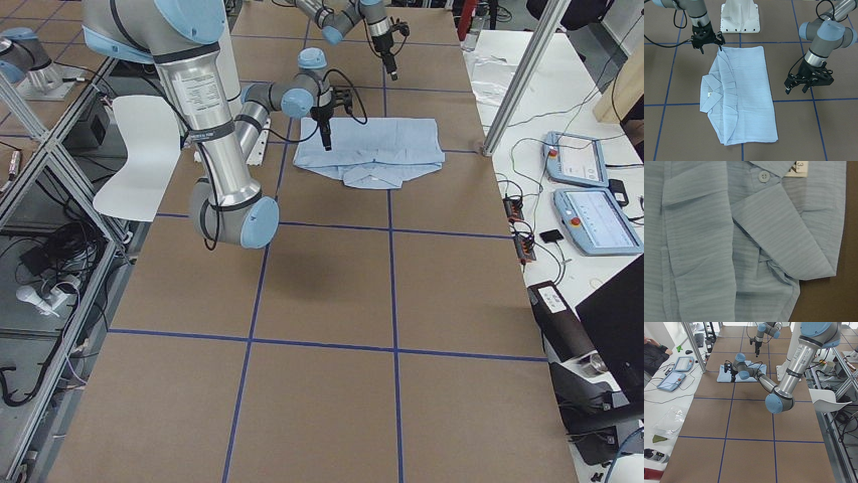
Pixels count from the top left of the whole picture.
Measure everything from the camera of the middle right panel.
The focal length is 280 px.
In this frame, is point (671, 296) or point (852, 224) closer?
point (671, 296)

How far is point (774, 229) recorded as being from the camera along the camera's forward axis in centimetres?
28.8

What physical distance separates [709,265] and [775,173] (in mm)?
119

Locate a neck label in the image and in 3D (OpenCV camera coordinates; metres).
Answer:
(797, 166), at (0.050, -0.080, 0.299)

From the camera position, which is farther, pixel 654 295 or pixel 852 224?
pixel 852 224

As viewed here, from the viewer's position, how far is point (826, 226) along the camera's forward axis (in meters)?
0.29

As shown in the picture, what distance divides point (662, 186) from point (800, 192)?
146 mm

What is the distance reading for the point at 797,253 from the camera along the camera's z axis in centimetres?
28.5

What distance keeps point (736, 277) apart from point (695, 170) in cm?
12.0

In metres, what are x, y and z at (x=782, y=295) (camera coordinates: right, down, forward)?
(0.030, 0.053, 0.281)

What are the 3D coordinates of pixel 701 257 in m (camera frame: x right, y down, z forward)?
(-0.050, 0.016, 0.279)

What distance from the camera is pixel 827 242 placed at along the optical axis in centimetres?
29.0

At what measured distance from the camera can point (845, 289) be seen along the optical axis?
28.7 centimetres

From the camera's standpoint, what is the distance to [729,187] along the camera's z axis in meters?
0.29

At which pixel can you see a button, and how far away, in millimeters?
(763, 176), 294 millimeters

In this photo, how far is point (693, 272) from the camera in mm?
277

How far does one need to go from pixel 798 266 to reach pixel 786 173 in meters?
0.10

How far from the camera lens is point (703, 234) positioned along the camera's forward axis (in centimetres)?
28.1
